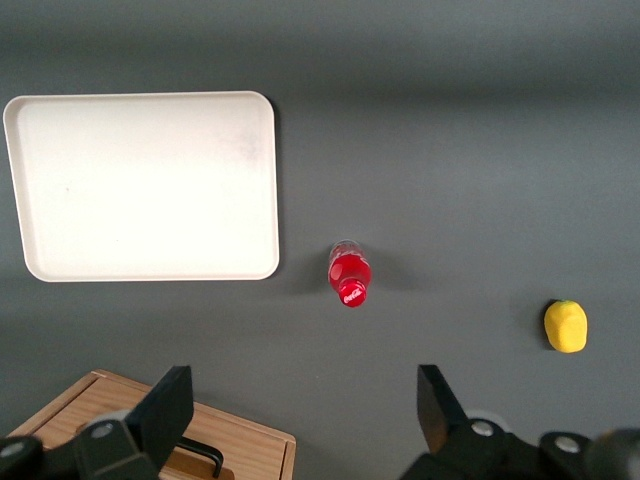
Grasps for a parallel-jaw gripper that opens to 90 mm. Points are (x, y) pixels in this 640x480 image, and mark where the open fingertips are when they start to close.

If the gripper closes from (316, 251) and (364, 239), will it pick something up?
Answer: No

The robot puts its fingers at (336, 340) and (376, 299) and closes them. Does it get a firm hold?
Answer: No

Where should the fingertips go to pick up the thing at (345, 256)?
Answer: [[325, 286], [372, 275]]

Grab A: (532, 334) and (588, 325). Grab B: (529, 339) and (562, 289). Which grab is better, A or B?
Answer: A

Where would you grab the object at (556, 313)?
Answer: [[532, 332], [588, 316]]

